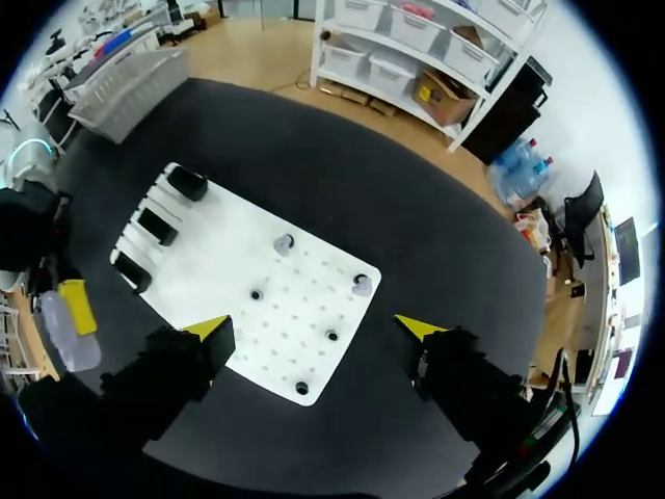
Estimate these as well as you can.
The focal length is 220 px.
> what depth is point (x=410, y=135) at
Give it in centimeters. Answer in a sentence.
Along the camera's viewing axis, point (x=410, y=135) is 128.9 cm out.
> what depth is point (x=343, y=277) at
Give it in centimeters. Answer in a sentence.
Along the camera's viewing axis, point (x=343, y=277) is 20.9 cm out.
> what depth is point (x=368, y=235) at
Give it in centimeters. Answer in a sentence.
Along the camera's viewing axis, point (x=368, y=235) is 23.1 cm out.
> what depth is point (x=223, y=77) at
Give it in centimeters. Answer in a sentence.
Along the camera's viewing axis, point (x=223, y=77) is 138.9 cm out.
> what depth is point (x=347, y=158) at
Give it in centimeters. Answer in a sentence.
Along the camera's viewing axis, point (x=347, y=158) is 26.1 cm out.
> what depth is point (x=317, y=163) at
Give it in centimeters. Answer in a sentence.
Along the camera's viewing axis, point (x=317, y=163) is 25.5 cm out.
